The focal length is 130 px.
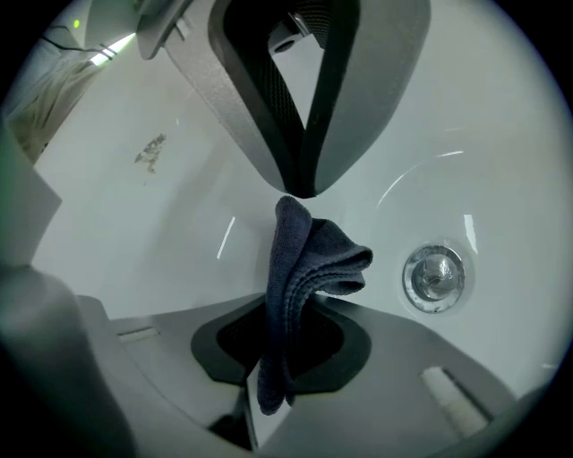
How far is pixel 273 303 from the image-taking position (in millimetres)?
80

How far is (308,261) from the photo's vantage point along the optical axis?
0.090 metres

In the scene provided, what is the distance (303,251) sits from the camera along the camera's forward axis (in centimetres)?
9.6

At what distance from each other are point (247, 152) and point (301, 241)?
63 millimetres

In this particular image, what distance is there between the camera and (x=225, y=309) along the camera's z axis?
69 mm

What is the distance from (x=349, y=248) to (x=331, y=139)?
81mm

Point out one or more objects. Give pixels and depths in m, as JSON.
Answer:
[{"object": "dark blue cloth", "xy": [304, 259], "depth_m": 0.091}]

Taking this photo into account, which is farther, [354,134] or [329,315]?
[329,315]

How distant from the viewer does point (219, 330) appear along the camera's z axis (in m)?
0.050

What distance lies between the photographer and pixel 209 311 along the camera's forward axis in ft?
0.207

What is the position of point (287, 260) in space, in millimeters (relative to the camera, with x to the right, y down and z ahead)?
(1, 22, 87)

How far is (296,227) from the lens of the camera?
0.092 metres

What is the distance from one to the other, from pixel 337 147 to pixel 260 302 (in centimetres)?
9.5

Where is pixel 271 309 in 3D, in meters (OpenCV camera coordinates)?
(-0.010, 0.053, 0.079)

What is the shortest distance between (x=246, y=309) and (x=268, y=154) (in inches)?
3.30

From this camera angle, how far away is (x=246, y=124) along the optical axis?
4.2cm

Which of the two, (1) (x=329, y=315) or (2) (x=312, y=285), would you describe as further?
(2) (x=312, y=285)

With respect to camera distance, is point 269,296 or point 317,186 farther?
point 269,296
